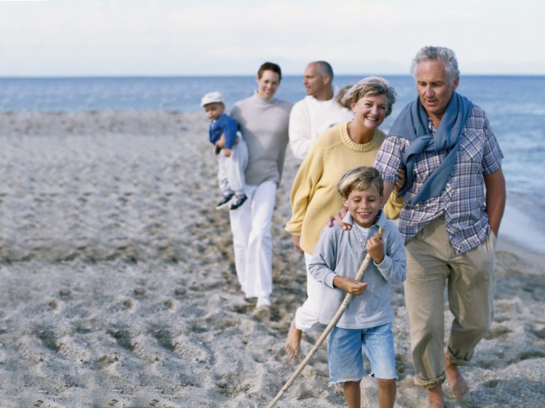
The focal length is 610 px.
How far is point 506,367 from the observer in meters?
4.12

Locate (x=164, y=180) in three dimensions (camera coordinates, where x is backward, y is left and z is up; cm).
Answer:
(-1073, 187, 42)

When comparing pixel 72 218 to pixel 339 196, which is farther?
pixel 72 218

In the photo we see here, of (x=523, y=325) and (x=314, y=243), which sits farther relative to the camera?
(x=523, y=325)

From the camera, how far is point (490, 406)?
3587 mm

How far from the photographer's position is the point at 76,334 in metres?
4.46

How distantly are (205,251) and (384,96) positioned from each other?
13.1ft

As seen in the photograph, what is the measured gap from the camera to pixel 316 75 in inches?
174

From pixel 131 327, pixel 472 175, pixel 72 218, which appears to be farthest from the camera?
pixel 72 218

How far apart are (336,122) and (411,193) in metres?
1.23

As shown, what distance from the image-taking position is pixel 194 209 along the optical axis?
8614 mm

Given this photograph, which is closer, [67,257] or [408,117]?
[408,117]

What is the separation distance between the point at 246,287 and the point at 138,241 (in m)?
2.14

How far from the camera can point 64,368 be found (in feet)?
12.8

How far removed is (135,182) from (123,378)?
697cm

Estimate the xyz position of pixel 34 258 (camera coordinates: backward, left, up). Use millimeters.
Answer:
(-6319, 2407, -551)

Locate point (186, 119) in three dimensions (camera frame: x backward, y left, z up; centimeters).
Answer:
(-2538, 351, 349)

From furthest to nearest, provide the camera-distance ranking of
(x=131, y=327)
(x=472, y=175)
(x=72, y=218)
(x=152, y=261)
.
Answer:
(x=72, y=218)
(x=152, y=261)
(x=131, y=327)
(x=472, y=175)

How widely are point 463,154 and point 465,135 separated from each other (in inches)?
3.8

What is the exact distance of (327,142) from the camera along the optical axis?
3.32 meters

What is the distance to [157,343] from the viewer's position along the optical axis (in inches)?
173

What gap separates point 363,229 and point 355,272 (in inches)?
8.2

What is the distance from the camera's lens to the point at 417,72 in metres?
3.00
